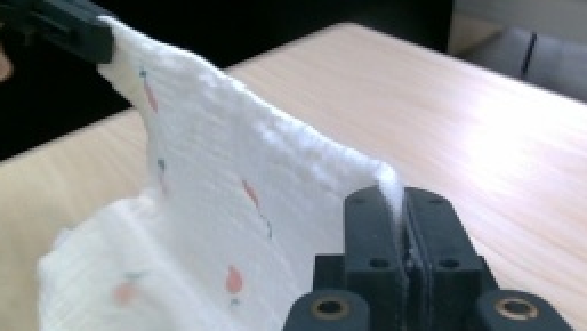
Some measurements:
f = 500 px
Q: which is deeper the spot at (x=288, y=78) or the spot at (x=387, y=5)
A) the spot at (x=288, y=78) B) the spot at (x=387, y=5)
A: B) the spot at (x=387, y=5)
Q: Tell me the distance from the camera to the spot at (x=425, y=101).
A) 203 millimetres B) 332 millimetres C) 541 millimetres
A: C) 541 millimetres
Q: how far away is the spot at (x=3, y=238) from the camera in this shot
A) 790 millimetres B) 475 millimetres C) 285 millimetres
A: B) 475 millimetres
Q: Camera-wise, the spot at (x=478, y=55) or the spot at (x=405, y=316), which is closer?
A) the spot at (x=405, y=316) B) the spot at (x=478, y=55)
A: A) the spot at (x=405, y=316)
Q: How far back from the lens is the spot at (x=510, y=46)?
A) 2069 millimetres B) 1433 millimetres
A: A) 2069 millimetres
Q: Estimate the distance that separates the spot at (x=405, y=316) and the spot at (x=478, y=55).
A) 1494 millimetres B) 2160 millimetres C) 3124 millimetres
A: B) 2160 millimetres
